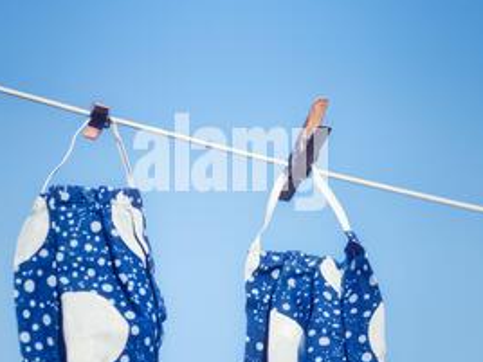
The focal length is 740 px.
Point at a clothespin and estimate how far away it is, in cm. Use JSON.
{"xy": [305, 148], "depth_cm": 50.4}
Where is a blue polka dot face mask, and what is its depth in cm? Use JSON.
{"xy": [91, 328], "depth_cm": 46.1}
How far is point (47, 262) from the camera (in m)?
0.475
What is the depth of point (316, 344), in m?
0.480
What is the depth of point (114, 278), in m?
0.483
